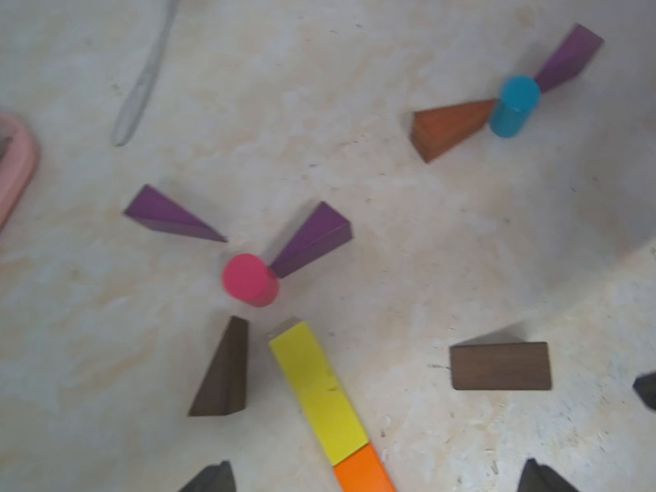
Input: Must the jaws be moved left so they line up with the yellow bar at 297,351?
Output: Yes
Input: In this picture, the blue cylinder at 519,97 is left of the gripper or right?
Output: Right
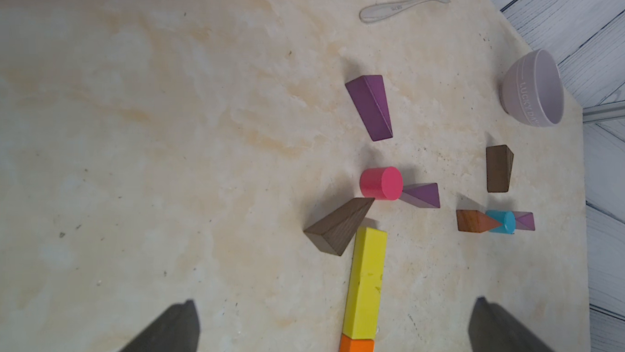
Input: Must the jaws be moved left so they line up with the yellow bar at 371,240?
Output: No
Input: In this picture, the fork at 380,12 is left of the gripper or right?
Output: Right
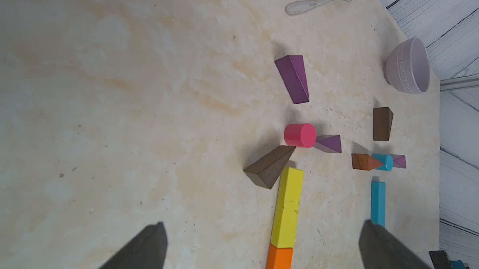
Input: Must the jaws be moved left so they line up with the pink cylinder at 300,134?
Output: No
